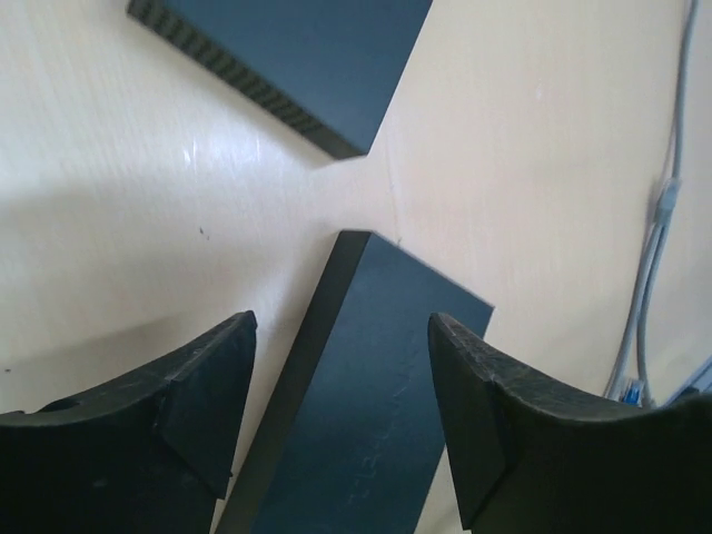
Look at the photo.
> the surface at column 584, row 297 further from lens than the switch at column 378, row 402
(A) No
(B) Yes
B
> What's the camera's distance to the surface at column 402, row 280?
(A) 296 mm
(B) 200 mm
B
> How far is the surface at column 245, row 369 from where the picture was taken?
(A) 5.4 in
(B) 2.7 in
A
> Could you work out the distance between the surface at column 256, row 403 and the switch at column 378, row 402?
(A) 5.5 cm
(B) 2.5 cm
A
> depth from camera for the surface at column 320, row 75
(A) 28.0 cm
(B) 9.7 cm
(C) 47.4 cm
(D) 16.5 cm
D
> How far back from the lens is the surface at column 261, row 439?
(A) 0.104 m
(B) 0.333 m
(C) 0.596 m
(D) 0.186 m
D
